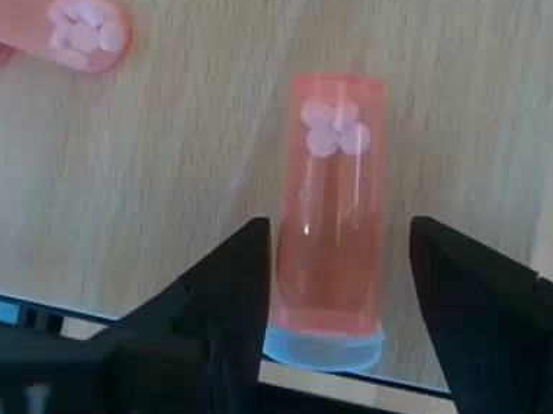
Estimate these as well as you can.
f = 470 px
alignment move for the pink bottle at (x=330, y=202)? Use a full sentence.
In the plane normal to the approach direction, the tool must move to align with the pink bottle at (x=330, y=202) by 0.3 cm left and 0.9 cm up.

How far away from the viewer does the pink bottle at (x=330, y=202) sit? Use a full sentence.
Along the camera's viewing axis, the pink bottle at (x=330, y=202) is 10.7 cm out.

